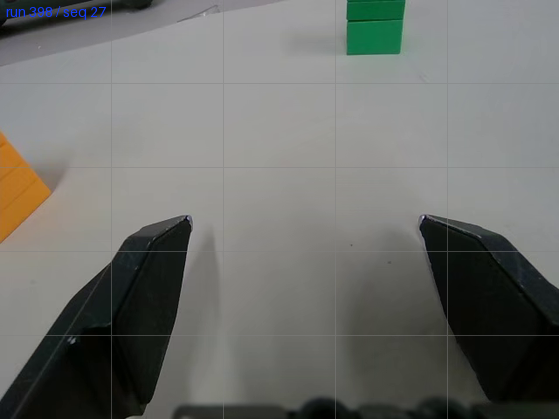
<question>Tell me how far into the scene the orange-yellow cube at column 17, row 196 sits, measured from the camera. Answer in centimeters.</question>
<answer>About 14.4 centimetres.</answer>
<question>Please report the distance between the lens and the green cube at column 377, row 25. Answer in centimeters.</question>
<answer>About 19.4 centimetres.</answer>
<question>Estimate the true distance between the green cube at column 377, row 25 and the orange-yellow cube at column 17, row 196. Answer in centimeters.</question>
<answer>About 20.1 centimetres.</answer>
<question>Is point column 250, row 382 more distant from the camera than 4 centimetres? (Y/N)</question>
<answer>Y.</answer>
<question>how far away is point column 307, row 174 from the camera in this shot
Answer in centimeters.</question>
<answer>About 13.8 centimetres.</answer>
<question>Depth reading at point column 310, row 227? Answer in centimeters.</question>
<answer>About 11.8 centimetres.</answer>
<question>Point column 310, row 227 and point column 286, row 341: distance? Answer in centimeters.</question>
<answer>About 4.0 centimetres.</answer>
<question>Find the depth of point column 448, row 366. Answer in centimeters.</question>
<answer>About 8.0 centimetres.</answer>
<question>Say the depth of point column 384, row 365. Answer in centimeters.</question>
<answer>About 8.4 centimetres.</answer>
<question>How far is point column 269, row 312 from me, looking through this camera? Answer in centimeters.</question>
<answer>About 9.9 centimetres.</answer>
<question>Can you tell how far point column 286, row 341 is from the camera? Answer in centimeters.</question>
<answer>About 9.3 centimetres.</answer>
